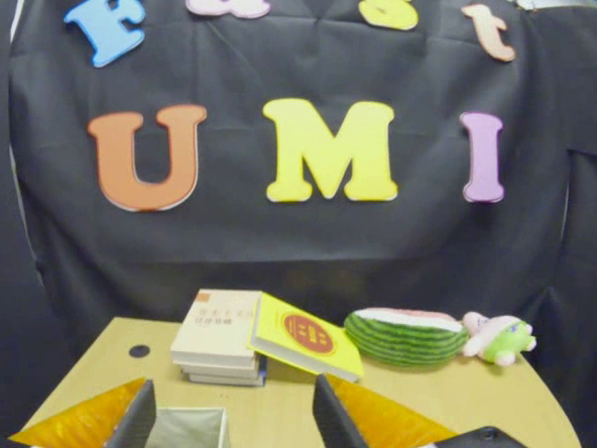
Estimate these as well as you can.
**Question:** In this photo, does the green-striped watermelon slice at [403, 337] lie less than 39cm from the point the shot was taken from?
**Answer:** no

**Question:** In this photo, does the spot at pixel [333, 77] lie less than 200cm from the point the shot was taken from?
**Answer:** yes

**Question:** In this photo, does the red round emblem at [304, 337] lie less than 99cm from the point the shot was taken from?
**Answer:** yes

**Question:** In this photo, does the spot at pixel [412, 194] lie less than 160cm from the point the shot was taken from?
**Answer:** yes

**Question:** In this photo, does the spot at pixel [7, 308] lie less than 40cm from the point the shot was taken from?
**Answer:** no

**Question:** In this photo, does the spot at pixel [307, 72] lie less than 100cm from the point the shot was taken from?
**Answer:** yes

